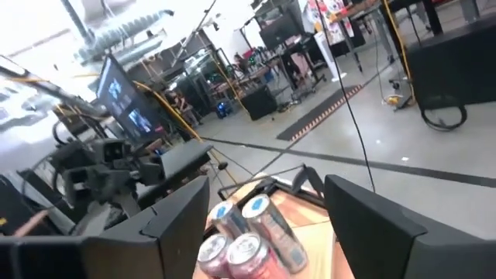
| tool tip to the silver can at x=231, y=225 (cm) | 35 |
| claw alignment to the red aluminium cola can at x=212, y=254 (cm) | left 6, down 23 |
| depth of the red aluminium cola can at x=212, y=254 (cm) | 37 |
